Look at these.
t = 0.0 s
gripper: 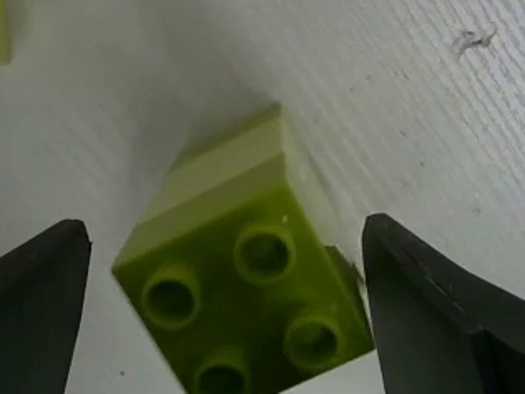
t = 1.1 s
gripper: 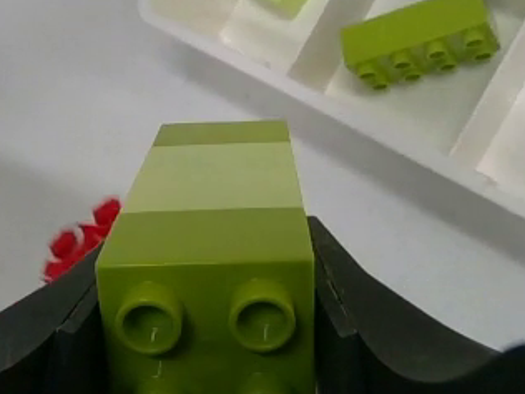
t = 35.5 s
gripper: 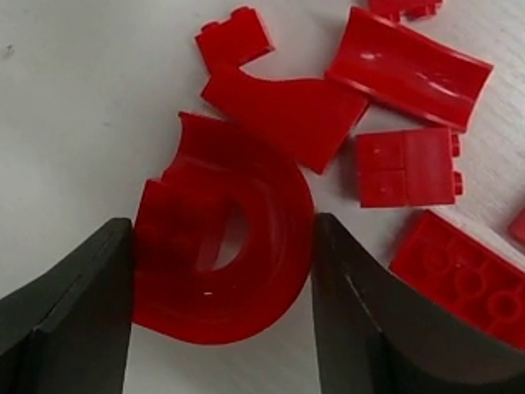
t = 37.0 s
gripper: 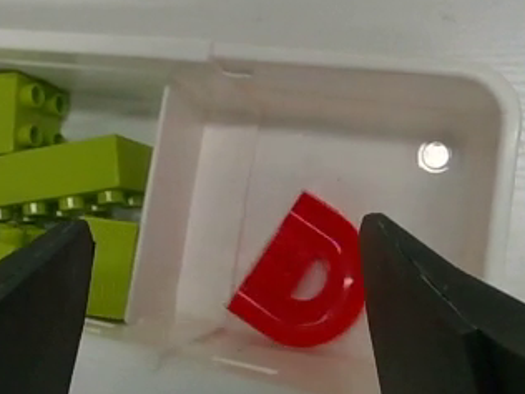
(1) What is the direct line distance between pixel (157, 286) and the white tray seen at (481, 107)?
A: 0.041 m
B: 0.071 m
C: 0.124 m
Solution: C
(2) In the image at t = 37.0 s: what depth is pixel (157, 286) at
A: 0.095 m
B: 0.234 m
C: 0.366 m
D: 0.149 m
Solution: B
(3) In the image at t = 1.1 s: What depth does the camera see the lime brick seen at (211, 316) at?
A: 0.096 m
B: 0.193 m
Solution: A
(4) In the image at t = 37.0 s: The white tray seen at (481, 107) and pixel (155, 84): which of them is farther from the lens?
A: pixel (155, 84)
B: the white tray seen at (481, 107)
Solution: A
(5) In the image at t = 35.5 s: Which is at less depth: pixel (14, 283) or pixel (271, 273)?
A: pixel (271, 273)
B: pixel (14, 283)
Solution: A
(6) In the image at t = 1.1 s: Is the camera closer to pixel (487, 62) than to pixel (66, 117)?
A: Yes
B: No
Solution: A
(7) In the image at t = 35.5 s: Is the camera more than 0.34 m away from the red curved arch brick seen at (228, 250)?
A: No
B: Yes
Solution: A
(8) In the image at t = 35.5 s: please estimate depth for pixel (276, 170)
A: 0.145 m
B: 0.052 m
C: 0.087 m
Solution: A
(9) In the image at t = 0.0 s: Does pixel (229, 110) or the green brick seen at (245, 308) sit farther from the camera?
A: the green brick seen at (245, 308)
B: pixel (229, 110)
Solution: B
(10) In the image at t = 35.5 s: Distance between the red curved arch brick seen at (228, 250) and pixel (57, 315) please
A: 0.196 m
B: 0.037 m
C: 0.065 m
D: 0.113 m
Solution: C
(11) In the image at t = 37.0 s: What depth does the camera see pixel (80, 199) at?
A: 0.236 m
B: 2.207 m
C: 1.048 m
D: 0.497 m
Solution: A
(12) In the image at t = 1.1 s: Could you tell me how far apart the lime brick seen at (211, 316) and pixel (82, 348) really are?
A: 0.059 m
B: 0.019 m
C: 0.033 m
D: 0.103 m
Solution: B
